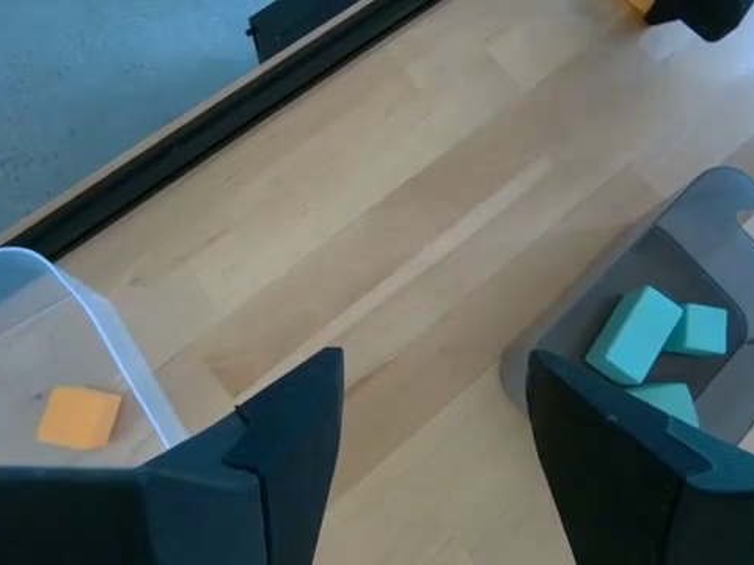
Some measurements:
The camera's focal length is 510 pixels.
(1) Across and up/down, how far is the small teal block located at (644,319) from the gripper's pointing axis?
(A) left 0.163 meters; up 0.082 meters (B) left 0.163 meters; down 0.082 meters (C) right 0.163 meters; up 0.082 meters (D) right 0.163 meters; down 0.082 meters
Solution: (D)
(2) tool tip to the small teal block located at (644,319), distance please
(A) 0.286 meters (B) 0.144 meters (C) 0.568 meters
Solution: (A)
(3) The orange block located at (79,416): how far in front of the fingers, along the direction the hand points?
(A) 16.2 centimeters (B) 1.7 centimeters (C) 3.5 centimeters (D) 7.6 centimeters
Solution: (A)
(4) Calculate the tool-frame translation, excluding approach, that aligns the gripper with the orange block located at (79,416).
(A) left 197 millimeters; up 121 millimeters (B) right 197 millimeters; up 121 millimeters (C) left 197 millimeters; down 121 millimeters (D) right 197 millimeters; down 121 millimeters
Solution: (C)
